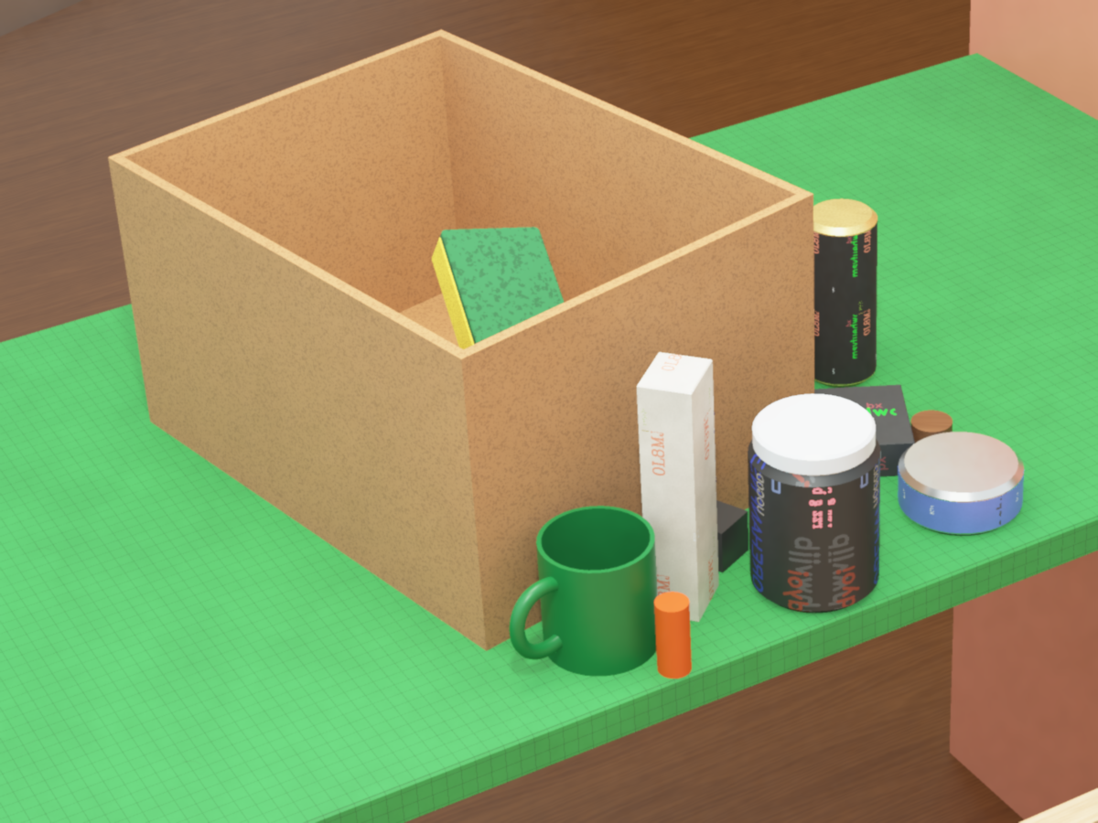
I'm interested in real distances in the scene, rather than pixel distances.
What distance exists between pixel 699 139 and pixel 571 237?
0.390 m

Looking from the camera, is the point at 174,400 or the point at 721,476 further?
the point at 174,400

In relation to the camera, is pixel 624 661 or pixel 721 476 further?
pixel 721 476

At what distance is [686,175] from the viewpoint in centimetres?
184.8

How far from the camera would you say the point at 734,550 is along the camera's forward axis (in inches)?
70.17

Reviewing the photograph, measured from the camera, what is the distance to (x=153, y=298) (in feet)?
6.241

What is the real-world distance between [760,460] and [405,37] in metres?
3.065

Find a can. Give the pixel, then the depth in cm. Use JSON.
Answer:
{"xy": [960, 484], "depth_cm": 179.0}

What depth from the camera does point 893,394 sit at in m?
1.906

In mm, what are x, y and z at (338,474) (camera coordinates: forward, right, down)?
(1785, -142, 42)

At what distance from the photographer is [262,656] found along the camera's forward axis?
5.670 feet

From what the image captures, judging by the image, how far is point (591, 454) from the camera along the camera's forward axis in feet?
5.624

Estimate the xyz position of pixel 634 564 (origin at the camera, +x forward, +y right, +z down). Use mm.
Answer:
(1654, 53, 96)

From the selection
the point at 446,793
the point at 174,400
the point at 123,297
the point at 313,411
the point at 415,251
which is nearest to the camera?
the point at 446,793

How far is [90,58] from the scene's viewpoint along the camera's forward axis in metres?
4.663

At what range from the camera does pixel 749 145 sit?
2.325m

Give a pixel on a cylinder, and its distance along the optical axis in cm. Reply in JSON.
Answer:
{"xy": [672, 635], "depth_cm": 166.5}

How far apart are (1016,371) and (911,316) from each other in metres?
0.112

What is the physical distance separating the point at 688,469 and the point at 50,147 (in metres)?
2.876
